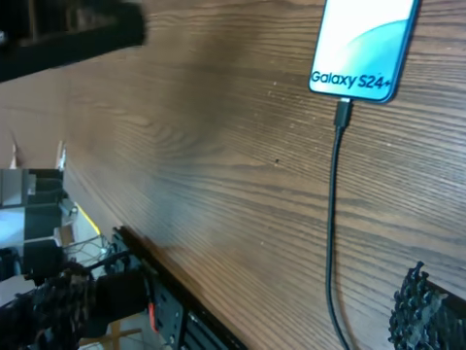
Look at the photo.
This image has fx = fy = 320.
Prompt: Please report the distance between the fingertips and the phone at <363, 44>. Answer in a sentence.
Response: The distance from the fingertips to the phone at <363, 44> is 21.4 cm.

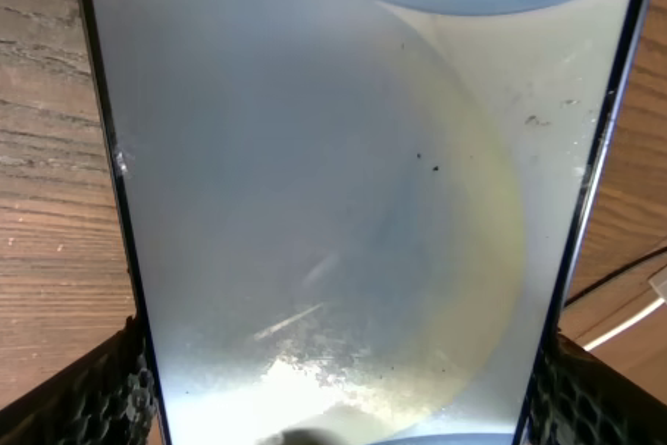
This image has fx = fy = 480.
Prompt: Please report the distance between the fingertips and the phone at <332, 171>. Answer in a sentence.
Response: The distance from the fingertips to the phone at <332, 171> is 4.1 cm.

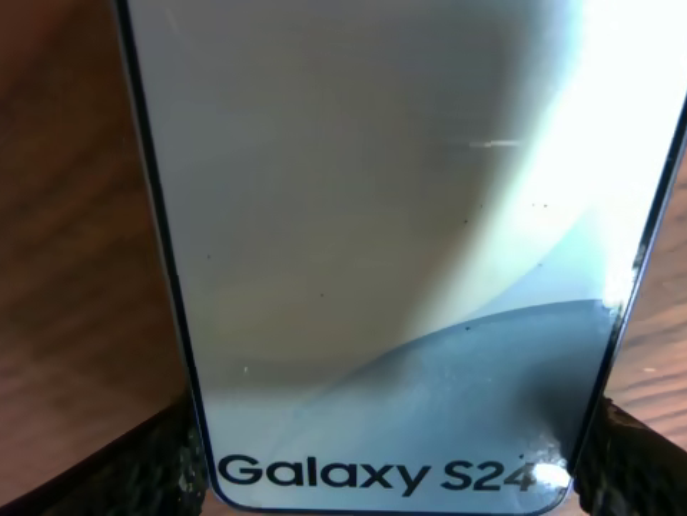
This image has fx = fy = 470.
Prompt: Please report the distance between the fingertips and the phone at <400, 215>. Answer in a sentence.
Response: The distance from the fingertips to the phone at <400, 215> is 5.0 cm.

